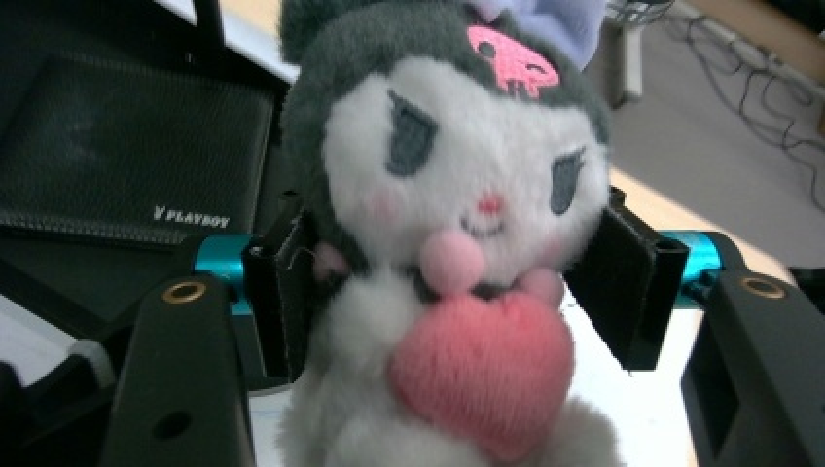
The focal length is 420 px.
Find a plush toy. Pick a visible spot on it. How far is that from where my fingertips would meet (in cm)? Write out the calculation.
Where the fingertips would meet: pixel (445, 257), depth ≈ 11.2 cm
Plush toy: pixel (448, 234), depth ≈ 7.7 cm
Ahead = object depth − fingertip depth = 7.7 − 11.2 = -3.5 cm
Right of the fingertips ≈ -0.2 cm
Down from the fingertips ≈ -0.6 cm
Distance = √(ahead² + right² + down²) = √((-3.5)² + (-0.2)² + (-0.6)²) = 3.6 cm
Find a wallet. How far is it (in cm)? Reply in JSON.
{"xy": [125, 154], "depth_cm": 19.9}
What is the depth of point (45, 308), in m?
0.171
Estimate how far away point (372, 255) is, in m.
0.082
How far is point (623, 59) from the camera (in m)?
1.453
